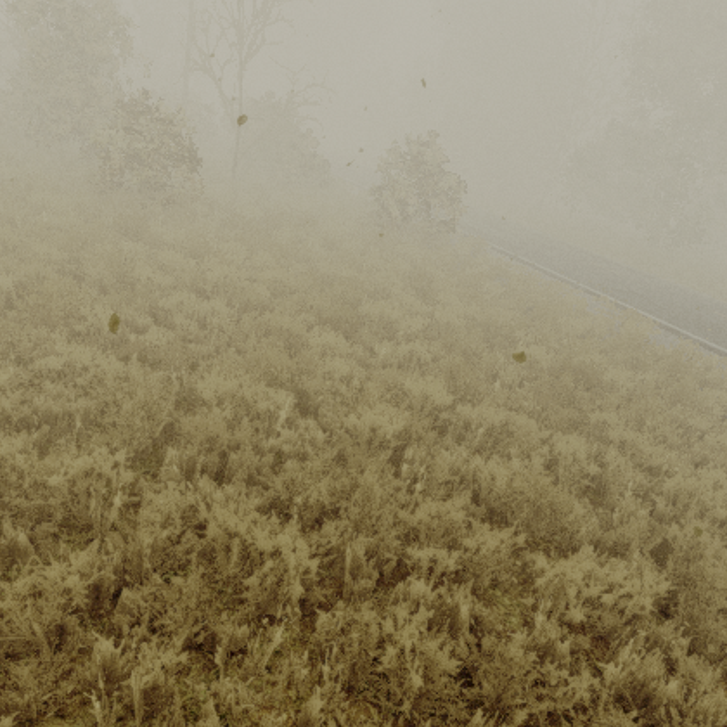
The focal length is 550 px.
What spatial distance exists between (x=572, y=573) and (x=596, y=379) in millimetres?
5027

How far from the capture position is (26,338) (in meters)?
6.34

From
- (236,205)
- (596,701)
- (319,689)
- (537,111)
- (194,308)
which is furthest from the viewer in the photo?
(537,111)

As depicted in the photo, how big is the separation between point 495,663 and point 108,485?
11.4ft

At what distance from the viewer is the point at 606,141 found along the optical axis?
28.8 m

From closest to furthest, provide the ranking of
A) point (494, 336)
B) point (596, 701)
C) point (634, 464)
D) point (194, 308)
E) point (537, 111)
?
1. point (596, 701)
2. point (634, 464)
3. point (194, 308)
4. point (494, 336)
5. point (537, 111)

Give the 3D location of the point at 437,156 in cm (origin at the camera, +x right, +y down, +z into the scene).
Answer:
(238, -666, 1745)

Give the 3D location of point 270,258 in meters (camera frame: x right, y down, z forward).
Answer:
(-1.80, -2.07, 10.85)

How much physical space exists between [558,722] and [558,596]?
91cm

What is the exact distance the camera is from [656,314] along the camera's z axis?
15.0 metres

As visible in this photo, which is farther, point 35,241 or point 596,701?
point 35,241

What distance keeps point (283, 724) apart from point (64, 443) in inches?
122

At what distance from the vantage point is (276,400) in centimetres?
610

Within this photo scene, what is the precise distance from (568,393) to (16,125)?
18.5 meters

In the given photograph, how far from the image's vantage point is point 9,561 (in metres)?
3.99

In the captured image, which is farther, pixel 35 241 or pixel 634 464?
pixel 35 241

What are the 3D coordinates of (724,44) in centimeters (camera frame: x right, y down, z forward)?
(1666, -1476, 2445)

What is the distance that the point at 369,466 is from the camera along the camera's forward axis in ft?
15.3

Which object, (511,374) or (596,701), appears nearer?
(596,701)

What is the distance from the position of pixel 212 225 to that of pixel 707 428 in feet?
36.1
